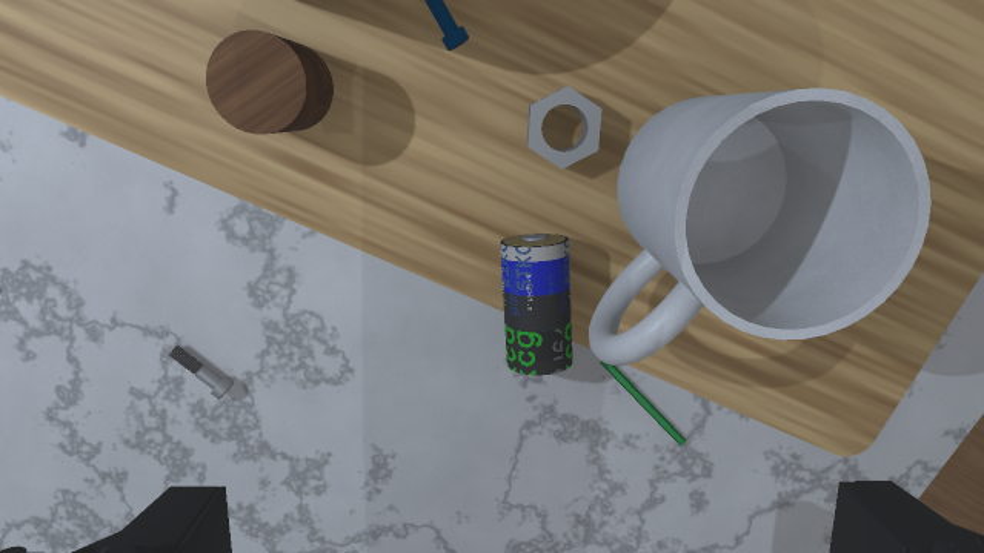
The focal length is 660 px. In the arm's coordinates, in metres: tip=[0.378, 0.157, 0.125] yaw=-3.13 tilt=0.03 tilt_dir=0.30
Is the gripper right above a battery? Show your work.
Battery: at (537, 303)
Going straight down, the gripper lands at: (514, 316)
Gap right in the picture: about 0.008 m
Gap up in the picture: about 0.006 m
Picture right, in the arm's axes = (cos(yaw), sin(yaw)) = (cos(-3.13), sin(-3.13)) = (-1.000, -0.012)
Picture up, in the arm's axes = (-sin(yaw), cos(yaw)) = (0.012, -1.000)
Move = gap right * picture right + gap up * picture up = 0.008 * (-1.000, -0.012) + 0.006 * (0.012, -1.000) = (-0.008, -0.006) m
New position = tip + move = (0.378, 0.157) + (-0.008, -0.006) = (0.370, 0.151) m
Length of the move = sqrt((-0.008)^2 + (-0.006)^2) = 0.010 m
Lined up (within 0.02 m)? 0.010 < 0.02, so yes
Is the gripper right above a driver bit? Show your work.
Driver bit: at (644, 403)
Going straight down, the gripper lands at: (514, 316)
Gap right in the picture: about 0.055 m
Gap up in the picture: about -0.044 m
Picture right, in the arm's axes = (cos(yaw), sin(yaw)) = (cos(-3.13), sin(-3.13)) = (-1.000, -0.012)
Picture up, in the arm's axes = (-sin(yaw), cos(yaw)) = (0.012, -1.000)
Move = gap right * picture right + gap up * picture up = 0.055 * (-1.000, -0.012) + (-0.044) * (0.012, -1.000) = (-0.056, 0.043) m
New position = tip + move = (0.378, 0.157) + (-0.056, 0.043) = (0.322, 0.200) m
Length of the move = sqrt((-0.056)^2 + 0.043^2) = 0.071 m
Lined up (within 0.02 m)? 0.071 >= 0.02, so no
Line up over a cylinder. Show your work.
Cylinder: at (268, 83)
Going straight down, the gripper lands at: (514, 316)
Gap right in the picture: about -0.082 m
Gap up in the picture: about 0.082 m
Picture right, in the arm's axes = (cos(yaw), sin(yaw)) = (cos(-3.13), sin(-3.13)) = (-1.000, -0.012)
Picture up, in the arm's axes = (-sin(yaw), cos(yaw)) = (0.012, -1.000)
Move = gap right * picture right + gap up * picture up = -0.082 * (-1.000, -0.012) + 0.082 * (0.012, -1.000) = (0.083, -0.081) m
New position = tip + move = (0.378, 0.157) + (0.083, -0.081) = (0.461, 0.076) m
Length of the move = sqrt(0.083^2 + (-0.081)^2) = 0.116 m
Lined up before the move (within 0.02 m)? 0.116 >= 0.02, so no
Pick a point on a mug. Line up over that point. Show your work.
Mug: at (764, 217)
Going straight down, the gripper lands at: (514, 316)
Gap right in the picture: about 0.096 m
Gap up in the picture: about 0.035 m
Picture right, in the arm's axes = (cos(yaw), sin(yaw)) = (cos(-3.13), sin(-3.13)) = (-1.000, -0.012)
Picture up, in the arm's axes = (-sin(yaw), cos(yaw)) = (0.012, -1.000)
Move = gap right * picture right + gap up * picture up = 0.096 * (-1.000, -0.012) + 0.035 * (0.012, -1.000) = (-0.096, -0.036) m
New position = tip + move = (0.378, 0.157) + (-0.096, -0.036) = (0.282, 0.121) m
Length of the move = sqrt((-0.096)^2 + (-0.036)^2) = 0.103 m
Lined up before the move (within 0.02 m)? 0.103 >= 0.02, so no
